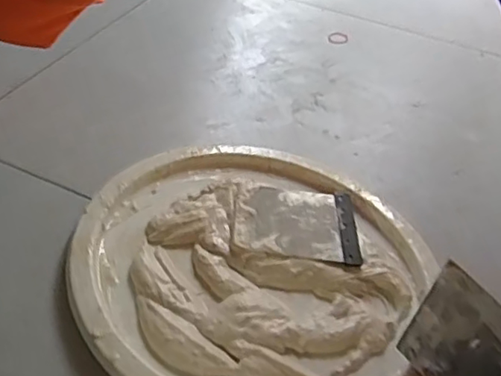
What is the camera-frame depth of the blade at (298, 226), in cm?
49.8
